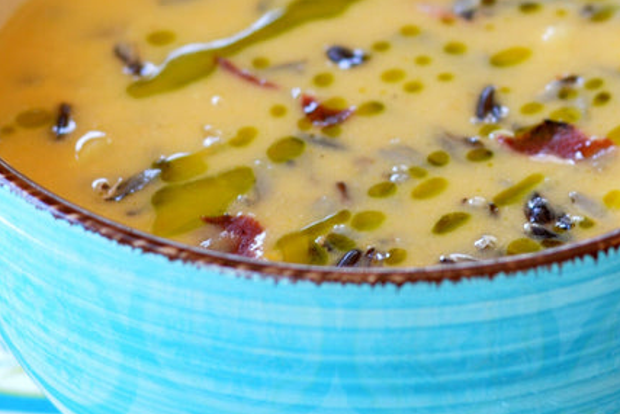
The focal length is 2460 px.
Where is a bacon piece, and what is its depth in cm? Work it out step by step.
Position in the image: (556, 143)
Edges: (501, 137), (613, 147)
Span in the image = sqrt((613 - 501)^2 + (147 - 137)^2) = 112 px
Physical span ≈ 1.8 cm
Depth = focal length * physical span / span in the image = 2460 * 1.8 / 112 = 39.5 cm
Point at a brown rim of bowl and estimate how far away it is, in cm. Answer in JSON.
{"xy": [382, 276], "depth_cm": 33.8}
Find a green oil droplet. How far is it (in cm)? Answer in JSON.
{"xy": [254, 34], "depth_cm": 42.9}
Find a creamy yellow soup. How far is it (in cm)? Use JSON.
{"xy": [379, 83], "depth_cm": 41.5}
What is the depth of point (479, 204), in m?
0.39
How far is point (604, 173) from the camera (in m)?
0.39
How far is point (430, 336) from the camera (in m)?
0.34
